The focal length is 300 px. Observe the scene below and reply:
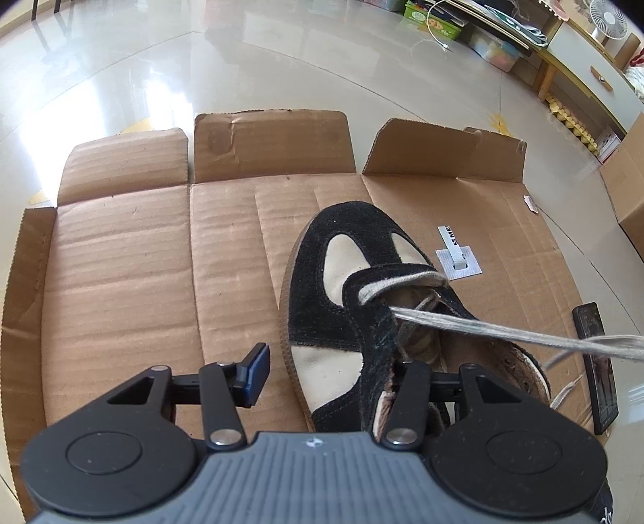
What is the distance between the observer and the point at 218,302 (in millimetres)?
184

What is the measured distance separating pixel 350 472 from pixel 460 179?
1.105 feet

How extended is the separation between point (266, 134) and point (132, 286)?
0.16 metres

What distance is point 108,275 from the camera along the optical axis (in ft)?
0.56

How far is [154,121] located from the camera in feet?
0.84

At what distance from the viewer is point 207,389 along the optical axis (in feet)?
0.27

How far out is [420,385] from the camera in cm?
8.4

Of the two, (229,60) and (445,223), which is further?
(229,60)

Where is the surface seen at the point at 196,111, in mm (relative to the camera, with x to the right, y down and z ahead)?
(-128, -181, 274)

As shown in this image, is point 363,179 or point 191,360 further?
point 363,179

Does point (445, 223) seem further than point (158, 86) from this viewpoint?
No

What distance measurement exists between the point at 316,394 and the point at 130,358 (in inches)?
4.57

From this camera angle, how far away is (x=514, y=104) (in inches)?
22.95

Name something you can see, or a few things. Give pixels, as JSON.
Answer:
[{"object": "phone", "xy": [596, 363]}, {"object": "grey lace", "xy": [503, 329]}]

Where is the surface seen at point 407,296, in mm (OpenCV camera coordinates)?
(46, 9, 140)

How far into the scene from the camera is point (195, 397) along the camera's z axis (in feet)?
0.30

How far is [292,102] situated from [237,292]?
24.9cm

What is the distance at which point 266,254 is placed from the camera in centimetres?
20.7
